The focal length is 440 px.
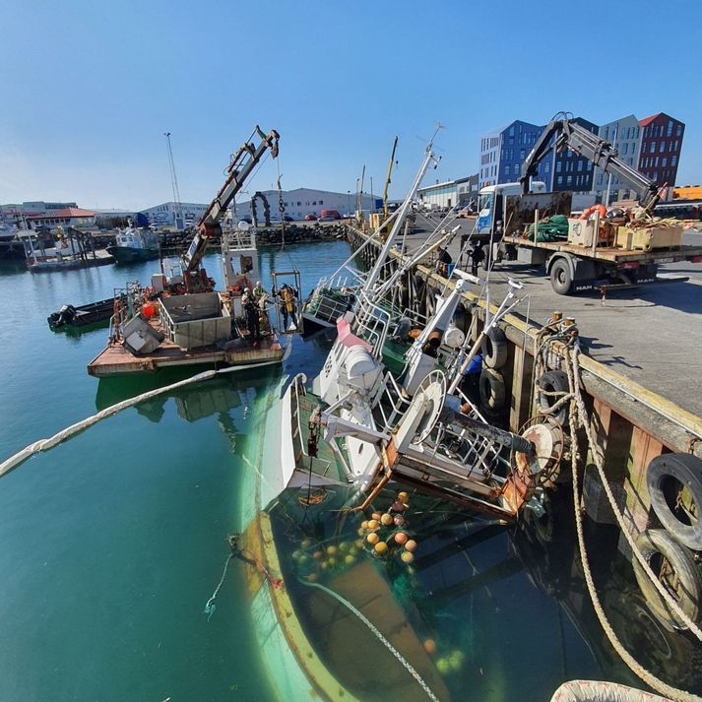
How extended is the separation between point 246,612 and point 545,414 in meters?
5.91

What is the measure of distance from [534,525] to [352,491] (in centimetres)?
346

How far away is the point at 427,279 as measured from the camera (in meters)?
18.3

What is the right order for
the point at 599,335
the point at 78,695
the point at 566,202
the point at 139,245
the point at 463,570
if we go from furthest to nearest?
the point at 139,245, the point at 566,202, the point at 599,335, the point at 463,570, the point at 78,695

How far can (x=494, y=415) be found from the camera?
11477 mm

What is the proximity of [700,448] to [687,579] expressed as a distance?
1596mm

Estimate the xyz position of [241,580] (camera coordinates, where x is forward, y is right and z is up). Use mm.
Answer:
(7141, -1780, -3736)

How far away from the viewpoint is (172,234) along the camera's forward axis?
6869cm

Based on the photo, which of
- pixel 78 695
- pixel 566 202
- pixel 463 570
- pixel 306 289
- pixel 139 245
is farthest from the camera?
pixel 139 245

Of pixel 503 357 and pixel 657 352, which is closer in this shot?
pixel 657 352

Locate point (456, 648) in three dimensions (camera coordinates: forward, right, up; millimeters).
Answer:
(6051, 1454, -4103)

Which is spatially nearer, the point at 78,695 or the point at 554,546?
the point at 78,695

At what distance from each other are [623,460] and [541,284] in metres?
9.02

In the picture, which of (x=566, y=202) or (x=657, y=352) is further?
(x=566, y=202)

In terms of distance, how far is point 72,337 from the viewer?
22.8 meters

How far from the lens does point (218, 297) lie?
18.1 meters

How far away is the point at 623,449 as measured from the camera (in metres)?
7.06

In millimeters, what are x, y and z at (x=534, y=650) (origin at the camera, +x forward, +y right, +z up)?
(6012, 2511, -4104)

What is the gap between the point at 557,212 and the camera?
16.5m

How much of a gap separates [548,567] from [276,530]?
4.80m

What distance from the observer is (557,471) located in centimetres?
768

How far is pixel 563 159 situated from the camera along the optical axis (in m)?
60.3

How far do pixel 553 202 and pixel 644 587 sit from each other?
13715mm
